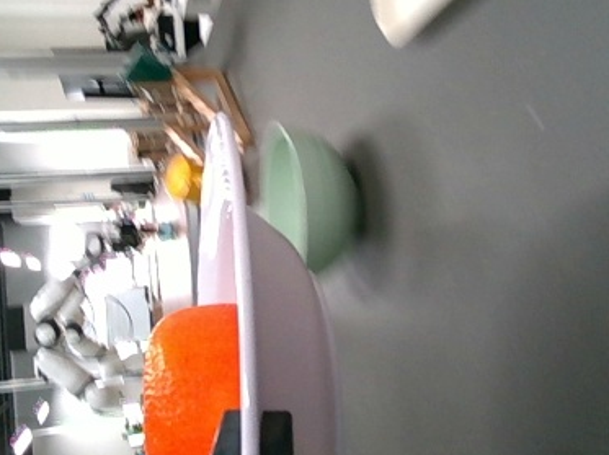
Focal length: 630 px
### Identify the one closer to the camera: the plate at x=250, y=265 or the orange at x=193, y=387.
the plate

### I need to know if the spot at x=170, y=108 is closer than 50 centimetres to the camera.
no

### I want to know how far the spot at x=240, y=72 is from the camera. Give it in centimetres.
~96.7 centimetres

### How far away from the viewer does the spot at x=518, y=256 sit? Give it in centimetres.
~30.4 centimetres

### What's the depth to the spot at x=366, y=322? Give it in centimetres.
~50.3 centimetres

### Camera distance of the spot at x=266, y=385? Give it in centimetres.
~16.0 centimetres

